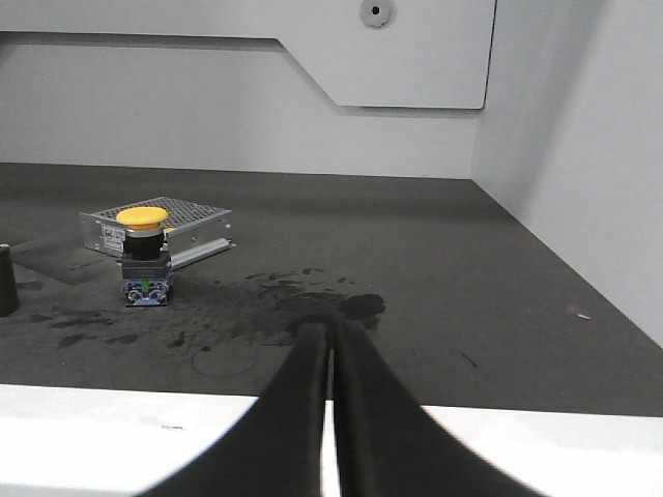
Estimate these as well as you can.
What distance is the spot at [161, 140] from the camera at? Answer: Approximately 987 millimeters
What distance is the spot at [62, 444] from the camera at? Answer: Approximately 238 millimeters
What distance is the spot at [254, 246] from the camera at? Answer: Approximately 571 millimeters
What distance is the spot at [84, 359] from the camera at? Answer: Approximately 343 millimeters
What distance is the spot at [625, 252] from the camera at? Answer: Approximately 438 millimeters
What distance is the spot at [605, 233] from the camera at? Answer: Approximately 471 millimeters
